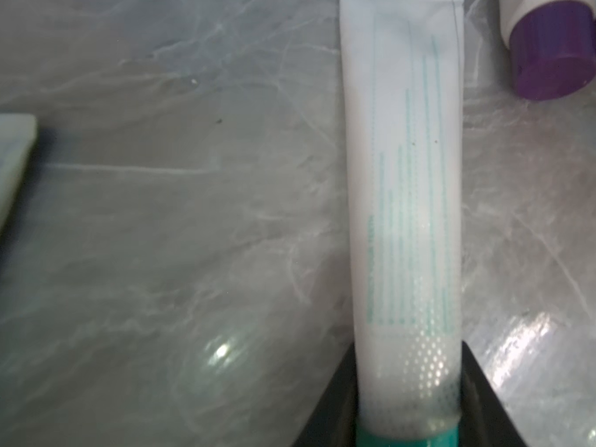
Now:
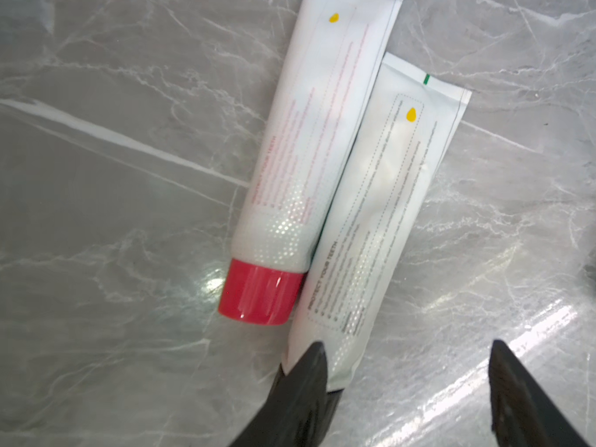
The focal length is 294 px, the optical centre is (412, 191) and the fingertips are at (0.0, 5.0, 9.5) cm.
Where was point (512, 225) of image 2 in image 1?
[178, 307]
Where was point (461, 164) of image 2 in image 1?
[62, 237]
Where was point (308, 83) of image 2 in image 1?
out of view
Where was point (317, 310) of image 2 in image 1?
out of view
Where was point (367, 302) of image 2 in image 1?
out of view
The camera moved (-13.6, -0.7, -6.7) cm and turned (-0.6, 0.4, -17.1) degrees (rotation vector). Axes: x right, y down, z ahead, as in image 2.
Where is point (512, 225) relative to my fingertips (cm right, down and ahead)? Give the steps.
Match in image 1: (178, 307)
Lens distortion: small
Corrected for the turn = (178, 307) rotated by (0.6, -0.4, 17.1) degrees = (152, 230)
Parallax in x = 152 - 512 = -360 px
Pixels from centre = 152 - 412 = -260 px
Depth = (focal length * move right - pixels from centre * move ahead) / parallax = (294 * (-13.6) - (-260) * (-6.7)) / (-360) = (-3998.4 - 1742) / (-360) = -5740.4 / (-360) = 15.9 cm
Right of the camera = (x - centre x) * depth / focal length = (512 - 412) * 15.9 / 294 = 5.4 cm
Down from the camera = (y - centre y) * depth / focal length = (225 - 191) * 15.9 / 294 = 1.8 cm
Offset = (right, down, depth) - fingertips = (5.4, 1.8, 15.9) - (0.0, 5.0, 9.5) = (5.4, -3.2, 6.4) cm
Between the fingers? no
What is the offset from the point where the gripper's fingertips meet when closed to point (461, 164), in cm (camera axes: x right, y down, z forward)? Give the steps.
Match in image 1: (62, 237)
Lens distortion: small
Corrected for the turn = (62, 237) rotated by (0.6, -0.4, 17.1) degrees = (59, 128)
Parallax in x = 59 - 461 = -402 px
Pixels from centre = 59 - 412 = -353 px
Depth = (focal length * move right - pixels from centre * move ahead) / parallax = (294 * (-13.6) - (-353) * (-6.7)) / (-402) = (-3998.4 - 2365.1) / (-402) = -6363.5 / (-402) = 15.8 cm
Right of the camera ~ 2.6 cm
Down from the camera ~ -1.3 cm
Offset = (right, down, depth) - fingertips = (2.6, -1.3, 15.8) - (0.0, 5.0, 9.5) = (2.6, -6.3, 6.3) cm
Between the fingers? no
